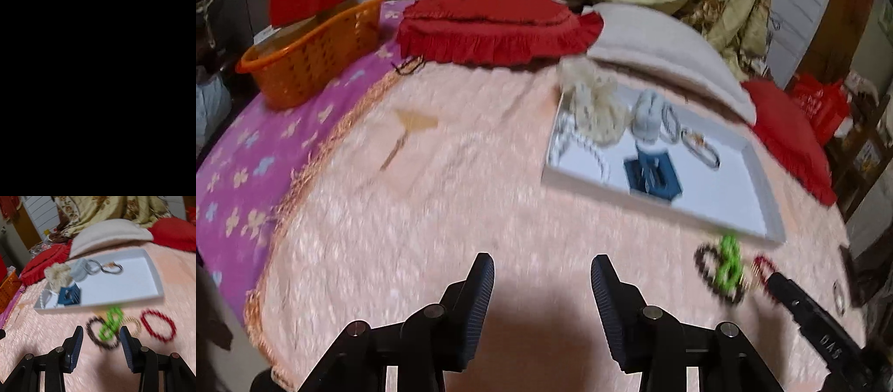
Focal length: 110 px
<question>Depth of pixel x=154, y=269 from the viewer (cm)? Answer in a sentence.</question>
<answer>Measured from the camera, pixel x=154, y=269 is 22.9 cm away.</answer>
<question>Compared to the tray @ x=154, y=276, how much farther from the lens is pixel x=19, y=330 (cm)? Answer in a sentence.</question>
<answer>Pixel x=19, y=330 is farther from the camera than the tray @ x=154, y=276 by 4.5 cm.</answer>
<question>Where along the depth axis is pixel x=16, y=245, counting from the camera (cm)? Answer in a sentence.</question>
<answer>Pixel x=16, y=245 has a depth from the camera of 119.0 cm.</answer>
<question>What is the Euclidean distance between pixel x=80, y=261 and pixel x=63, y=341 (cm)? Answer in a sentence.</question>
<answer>Measured in 3D, the distance from pixel x=80, y=261 to pixel x=63, y=341 is 24.2 cm.</answer>
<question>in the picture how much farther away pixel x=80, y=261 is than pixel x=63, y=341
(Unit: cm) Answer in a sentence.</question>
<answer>Pixel x=80, y=261 is farther from the camera than pixel x=63, y=341 by 12.9 cm.</answer>
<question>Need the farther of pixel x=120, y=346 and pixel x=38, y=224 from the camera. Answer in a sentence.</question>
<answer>Of pixel x=120, y=346 and pixel x=38, y=224, the more distant from the viewpoint is pixel x=38, y=224.</answer>
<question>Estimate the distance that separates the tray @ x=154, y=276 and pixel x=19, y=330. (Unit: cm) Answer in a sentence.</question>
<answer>The direct distance between the tray @ x=154, y=276 and pixel x=19, y=330 works out to 43.9 cm.</answer>
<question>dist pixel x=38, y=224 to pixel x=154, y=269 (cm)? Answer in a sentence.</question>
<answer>The straight-line distance between pixel x=38, y=224 and pixel x=154, y=269 is 144.0 cm.</answer>
